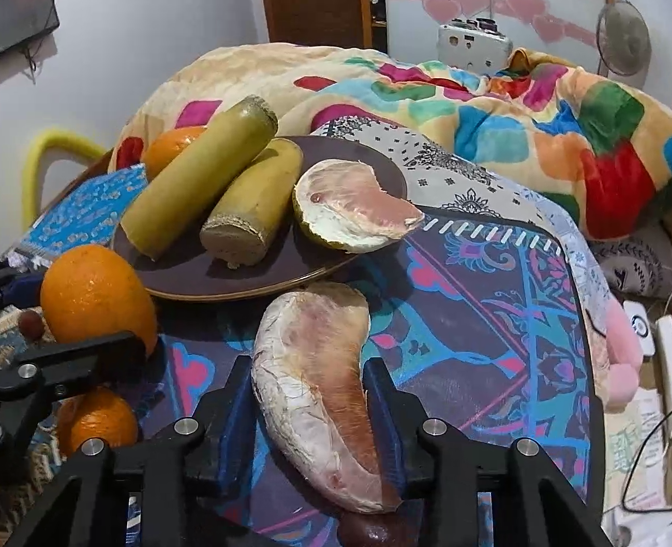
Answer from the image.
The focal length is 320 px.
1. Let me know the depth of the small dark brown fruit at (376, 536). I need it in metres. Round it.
About 0.07 metres
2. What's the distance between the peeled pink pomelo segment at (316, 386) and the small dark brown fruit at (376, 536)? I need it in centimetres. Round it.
About 5 centimetres
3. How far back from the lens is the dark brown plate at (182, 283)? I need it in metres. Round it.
About 0.15 metres
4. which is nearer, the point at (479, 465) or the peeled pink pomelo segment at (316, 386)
The point at (479, 465)
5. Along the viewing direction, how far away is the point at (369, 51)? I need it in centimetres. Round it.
About 80 centimetres
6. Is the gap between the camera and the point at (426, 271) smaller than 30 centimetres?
Yes
